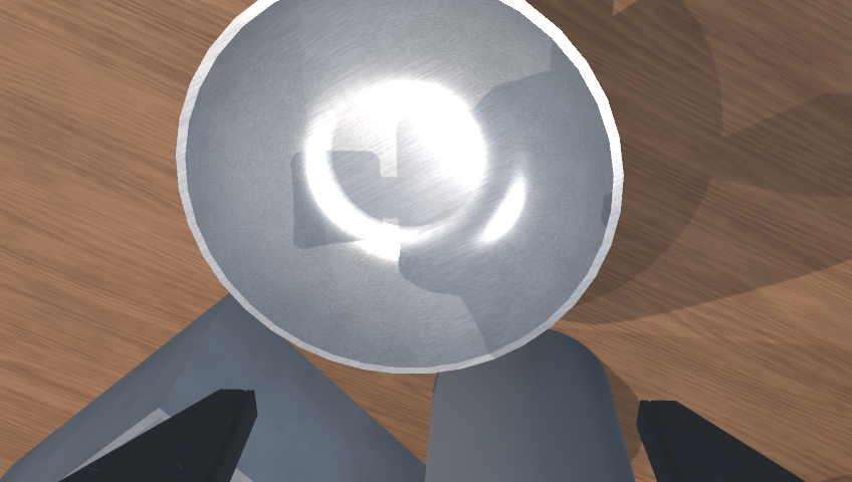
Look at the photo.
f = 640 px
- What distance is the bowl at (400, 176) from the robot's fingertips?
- 12.4 centimeters.
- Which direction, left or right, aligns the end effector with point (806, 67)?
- Right.
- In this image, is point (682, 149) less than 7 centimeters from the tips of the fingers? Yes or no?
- No.
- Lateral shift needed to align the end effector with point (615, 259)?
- Right by 6.7 centimeters.
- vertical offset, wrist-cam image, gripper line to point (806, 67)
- Up by 4.9 centimeters.
